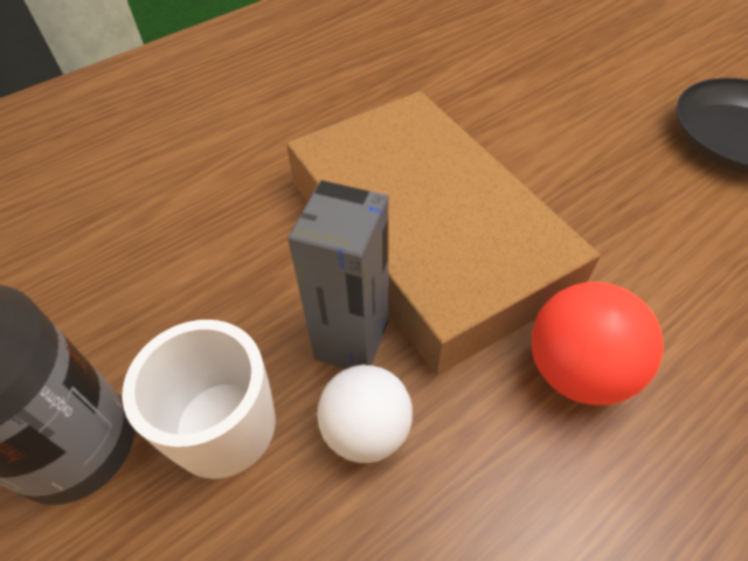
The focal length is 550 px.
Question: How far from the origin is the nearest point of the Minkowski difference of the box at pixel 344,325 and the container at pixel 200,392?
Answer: 1.0 inches.

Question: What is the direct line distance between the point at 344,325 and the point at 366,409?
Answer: 1.6 inches.

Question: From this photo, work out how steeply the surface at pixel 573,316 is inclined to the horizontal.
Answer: 36 deg.

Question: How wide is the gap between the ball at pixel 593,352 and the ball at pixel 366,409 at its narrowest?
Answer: 2.5 inches.

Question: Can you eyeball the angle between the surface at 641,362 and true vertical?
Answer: 39 deg.

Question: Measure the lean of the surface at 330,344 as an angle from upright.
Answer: 0 deg.

